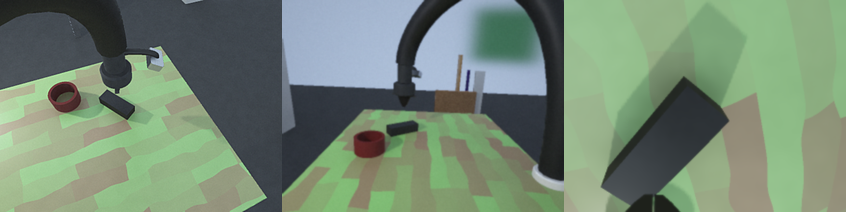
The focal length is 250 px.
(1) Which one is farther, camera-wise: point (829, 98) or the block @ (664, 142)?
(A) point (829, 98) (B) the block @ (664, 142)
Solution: A
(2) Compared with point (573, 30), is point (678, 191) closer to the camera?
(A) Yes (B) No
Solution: B
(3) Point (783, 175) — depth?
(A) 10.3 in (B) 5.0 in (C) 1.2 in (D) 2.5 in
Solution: A
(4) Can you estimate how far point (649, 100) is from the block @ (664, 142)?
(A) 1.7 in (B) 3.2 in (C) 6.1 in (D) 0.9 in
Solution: A
